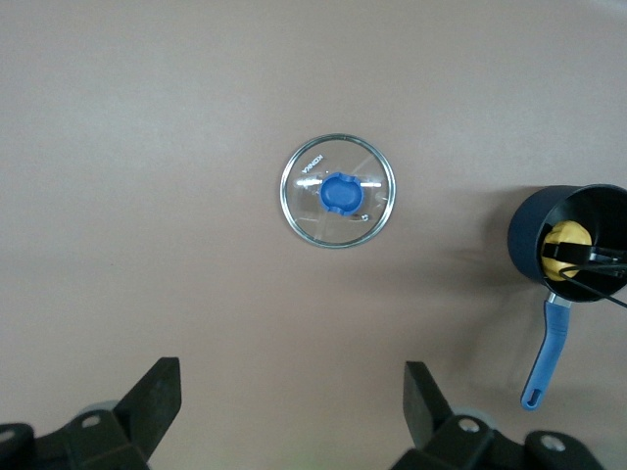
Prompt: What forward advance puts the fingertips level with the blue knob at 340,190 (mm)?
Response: 370

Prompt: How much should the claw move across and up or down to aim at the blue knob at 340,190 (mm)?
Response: right by 42, up by 97

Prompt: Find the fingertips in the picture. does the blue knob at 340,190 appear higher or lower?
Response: higher

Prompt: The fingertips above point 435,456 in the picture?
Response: yes

